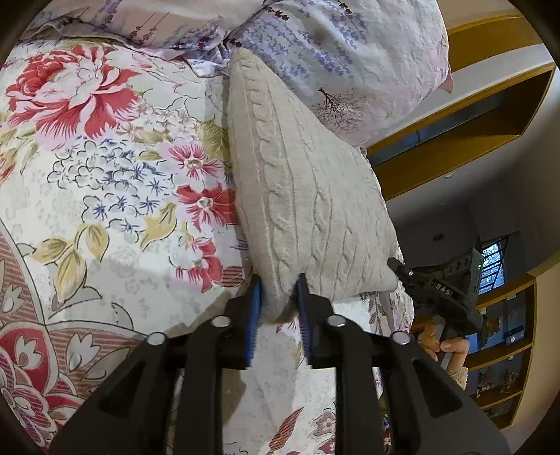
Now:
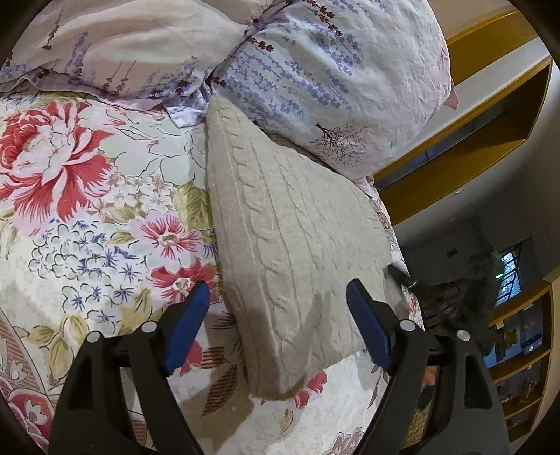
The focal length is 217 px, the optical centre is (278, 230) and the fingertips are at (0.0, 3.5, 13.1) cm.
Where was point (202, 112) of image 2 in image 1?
[220, 65]
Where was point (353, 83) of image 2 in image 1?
[357, 56]
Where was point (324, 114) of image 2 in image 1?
[328, 80]
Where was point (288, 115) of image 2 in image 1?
[296, 78]
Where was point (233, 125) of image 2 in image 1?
[252, 72]
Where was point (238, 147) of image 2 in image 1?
[254, 90]
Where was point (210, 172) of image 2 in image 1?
[229, 112]
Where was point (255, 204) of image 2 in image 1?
[265, 135]
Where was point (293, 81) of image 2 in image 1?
[304, 48]
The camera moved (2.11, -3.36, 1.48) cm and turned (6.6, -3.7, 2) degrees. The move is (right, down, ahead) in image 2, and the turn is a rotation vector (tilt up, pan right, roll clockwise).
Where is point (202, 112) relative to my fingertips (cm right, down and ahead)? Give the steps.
Match in image 1: (220, 65)
Lens distortion: too large to triangulate
Estimated depth ≈ 18.9 cm
Right of the camera ≈ -7.8 cm
Down from the camera ≈ -12.1 cm
From the fingertips = (right, down, depth) − fingertips = (-7.8, -12.1, 18.9) − (0.0, 3.5, 13.1) = (-7.8, -15.6, 5.8) cm
Would the fingertips close on that exact spot? no
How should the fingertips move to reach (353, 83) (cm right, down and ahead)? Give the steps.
Match in image 1: (357, 56)
Lens distortion: too large to triangulate
Estimated depth ≈ 22.7 cm
Right of the camera ≈ 9.9 cm
Down from the camera ≈ -19.5 cm
From the fingertips = (right, down, depth) − fingertips = (9.9, -19.5, 22.7) − (0.0, 3.5, 13.1) = (9.9, -23.0, 9.6) cm
Would the fingertips close on that exact spot? no
